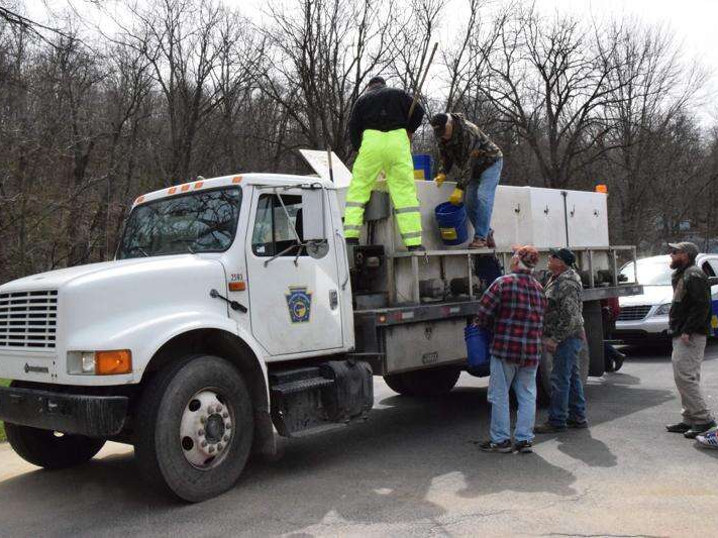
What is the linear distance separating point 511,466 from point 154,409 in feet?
9.74

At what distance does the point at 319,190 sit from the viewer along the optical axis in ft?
20.6

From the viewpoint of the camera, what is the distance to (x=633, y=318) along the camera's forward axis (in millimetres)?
12706

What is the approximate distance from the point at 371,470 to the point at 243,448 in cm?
115

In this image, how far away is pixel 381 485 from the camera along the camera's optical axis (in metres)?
5.62

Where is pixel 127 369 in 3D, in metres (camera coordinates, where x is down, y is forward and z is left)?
(0.68, 4.89, 1.56)

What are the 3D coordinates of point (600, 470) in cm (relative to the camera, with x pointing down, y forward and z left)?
(163, 581, -194)

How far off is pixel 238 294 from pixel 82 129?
14.7 metres

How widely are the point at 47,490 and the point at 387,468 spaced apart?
2738 mm

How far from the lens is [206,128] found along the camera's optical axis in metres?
22.7

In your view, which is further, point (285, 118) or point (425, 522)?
point (285, 118)

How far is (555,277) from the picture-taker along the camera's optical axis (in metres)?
7.43

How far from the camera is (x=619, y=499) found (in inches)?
199

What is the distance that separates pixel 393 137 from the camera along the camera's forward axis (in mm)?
7177

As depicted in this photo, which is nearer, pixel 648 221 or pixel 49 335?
pixel 49 335

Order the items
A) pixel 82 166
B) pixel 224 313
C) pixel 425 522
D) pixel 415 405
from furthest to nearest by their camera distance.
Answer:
1. pixel 82 166
2. pixel 415 405
3. pixel 224 313
4. pixel 425 522

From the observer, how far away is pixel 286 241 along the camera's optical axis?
6.11 metres

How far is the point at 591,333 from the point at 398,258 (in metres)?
3.53

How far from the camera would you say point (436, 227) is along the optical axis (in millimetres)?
7708

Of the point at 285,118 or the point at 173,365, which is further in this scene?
the point at 285,118

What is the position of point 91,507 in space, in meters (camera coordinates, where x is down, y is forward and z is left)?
(1.74, 5.31, 1.96)

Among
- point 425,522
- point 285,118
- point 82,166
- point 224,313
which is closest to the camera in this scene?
point 425,522

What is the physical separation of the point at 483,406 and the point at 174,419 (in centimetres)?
481
